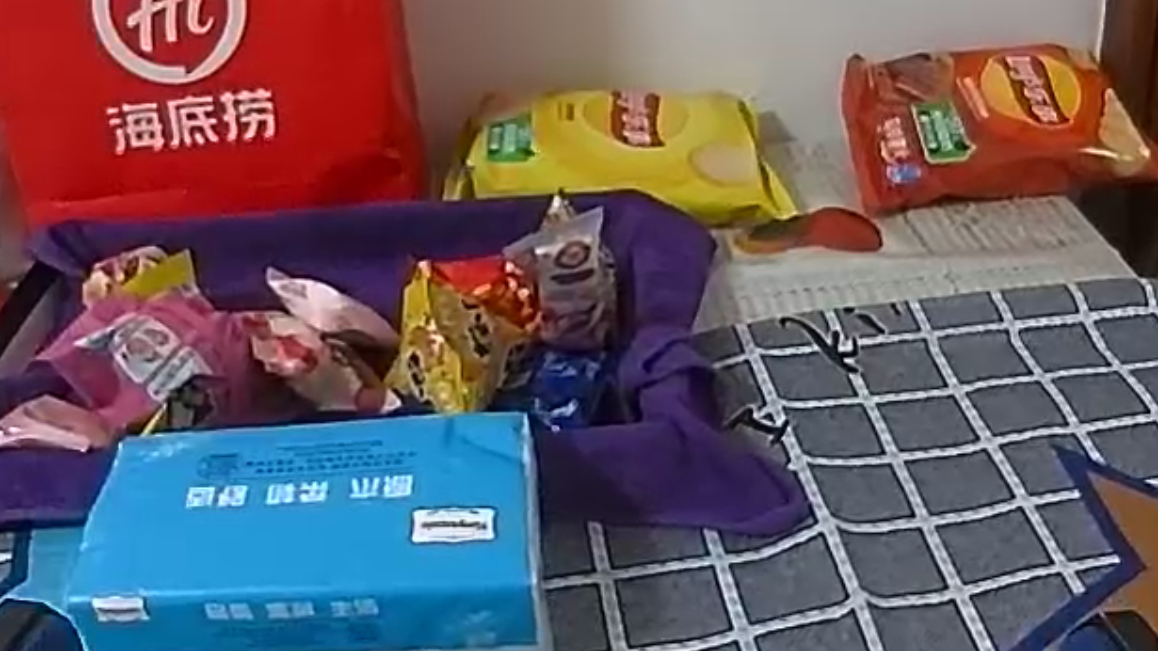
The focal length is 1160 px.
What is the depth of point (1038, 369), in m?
0.50
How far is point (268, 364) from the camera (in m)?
0.47
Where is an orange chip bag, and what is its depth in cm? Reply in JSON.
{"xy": [1004, 119], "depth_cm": 65.2}
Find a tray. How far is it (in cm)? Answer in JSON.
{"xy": [703, 467], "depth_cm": 42.9}
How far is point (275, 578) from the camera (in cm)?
34.5
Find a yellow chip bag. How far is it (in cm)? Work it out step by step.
Pixel: (627, 147)
Opposite edges: (468, 129), (776, 168)
Apparent size = sqrt((776 - 468)^2 + (168 - 129)^2) = 310 px
Real size ≈ 17.4 cm
Depth = focal length * real size / apparent size = 1160 * 17.4 / 310 = 65.1 cm
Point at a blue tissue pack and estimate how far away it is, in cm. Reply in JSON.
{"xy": [326, 542], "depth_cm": 35.6}
